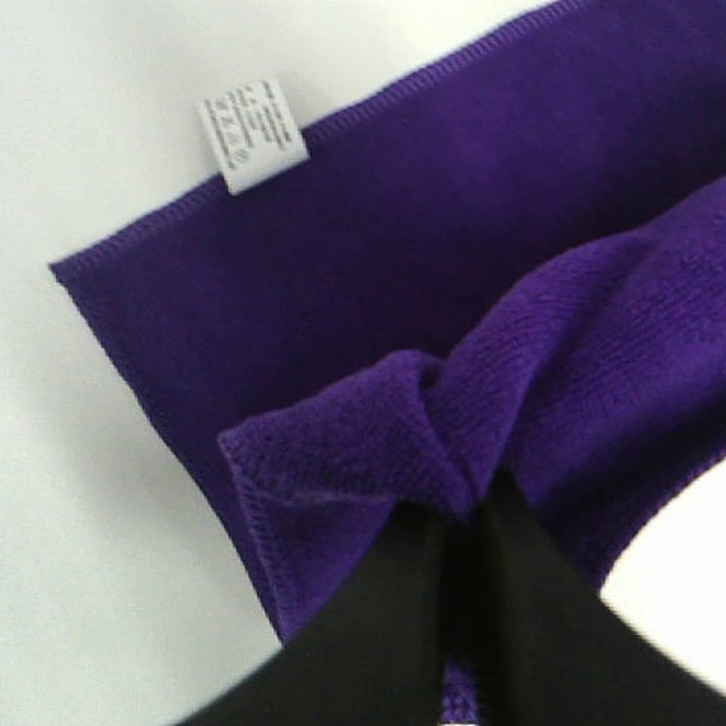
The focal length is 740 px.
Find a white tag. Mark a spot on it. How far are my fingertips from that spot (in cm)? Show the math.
Where the fingertips would meet: at (455, 526), depth ≈ 12.1 cm
White tag: at (253, 138), depth ≈ 22.5 cm
Forward = object depth − fingertip depth = 22.5 − 12.1 = 10.4 cm
Right of the fingertips ≈ -6.1 cm
Down from the fingertips ≈ -8.9 cm
Total distance = √(forward² + right² + down²) = √(10.4² + (-6.1)² + (-8.9)²) = 15.0 cm
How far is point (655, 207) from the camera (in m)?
0.236
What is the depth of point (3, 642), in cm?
20.7
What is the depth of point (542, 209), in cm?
23.4
